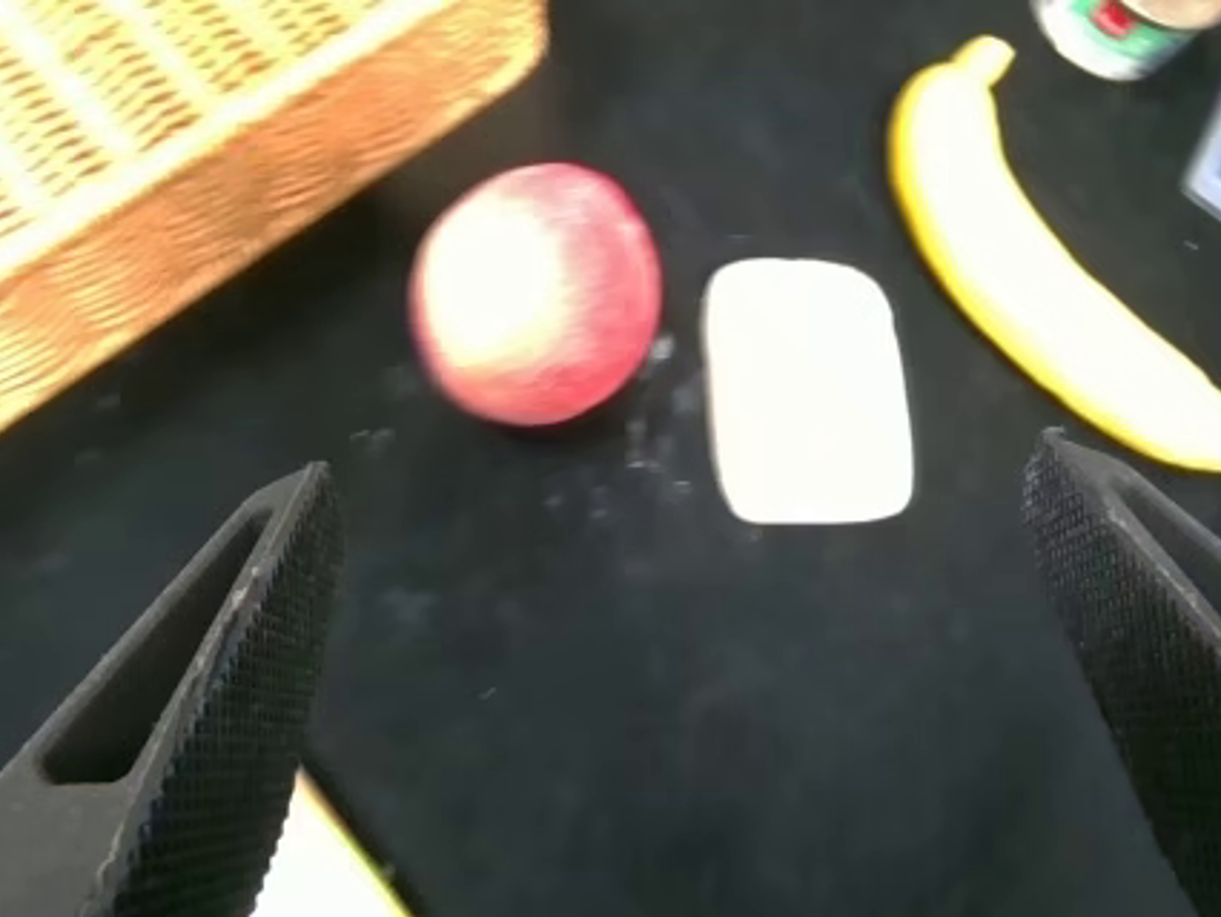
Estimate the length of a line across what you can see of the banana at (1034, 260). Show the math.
Actual size: about 15.5 cm
Endpoints: (920, 76), (1156, 456)
Size in the image = sqrt((1156 - 920)^2 + (456 - 76)^2) = 447 px
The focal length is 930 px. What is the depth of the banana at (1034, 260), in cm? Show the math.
Depth = focal length * actual size / size in the image = 930 * 15.5 / 447 = 32.2 cm
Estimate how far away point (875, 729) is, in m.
0.298
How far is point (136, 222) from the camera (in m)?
0.229
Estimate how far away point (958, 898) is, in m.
0.291
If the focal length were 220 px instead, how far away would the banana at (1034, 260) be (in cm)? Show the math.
Depth = focal length * actual size / size in the image = 220 * 15.5 / 447 = 7.6 cm
